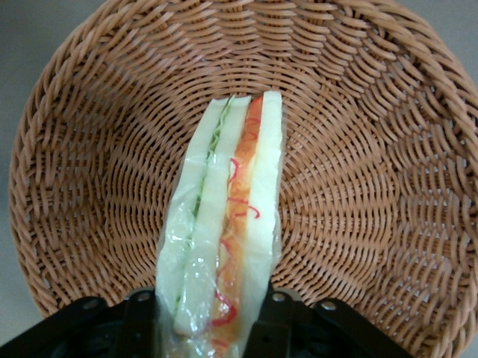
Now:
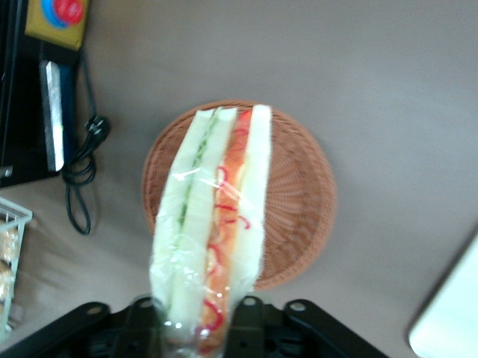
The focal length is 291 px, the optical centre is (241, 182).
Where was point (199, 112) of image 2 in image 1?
moved
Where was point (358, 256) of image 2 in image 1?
out of view
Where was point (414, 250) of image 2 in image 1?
out of view
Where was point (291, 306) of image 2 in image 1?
on the gripper
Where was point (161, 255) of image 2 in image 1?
moved
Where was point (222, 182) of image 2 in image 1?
moved
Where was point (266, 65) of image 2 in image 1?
out of view
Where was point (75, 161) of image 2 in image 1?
out of view
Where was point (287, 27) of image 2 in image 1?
out of view
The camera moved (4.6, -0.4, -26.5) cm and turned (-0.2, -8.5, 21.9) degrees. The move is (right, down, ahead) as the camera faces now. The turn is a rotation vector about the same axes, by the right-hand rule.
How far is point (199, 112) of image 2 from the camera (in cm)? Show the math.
Match in image 1: it moved, so can't triangulate
Depth by eye ≈ 19.0 cm
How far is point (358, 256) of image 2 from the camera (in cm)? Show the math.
Match in image 1: out of view, so can't triangulate
Depth by eye ≈ 46.6 cm
